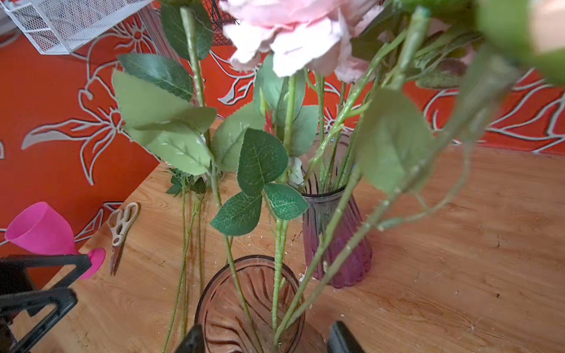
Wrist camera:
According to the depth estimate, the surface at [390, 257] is 17 in from the camera.
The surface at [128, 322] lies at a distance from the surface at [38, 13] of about 22 in.
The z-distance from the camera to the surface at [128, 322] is 19 in.
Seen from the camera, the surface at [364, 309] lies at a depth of 16 in.
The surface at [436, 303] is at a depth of 15 in.
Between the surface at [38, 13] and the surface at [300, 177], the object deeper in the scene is the surface at [38, 13].
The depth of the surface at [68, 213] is 26 in.
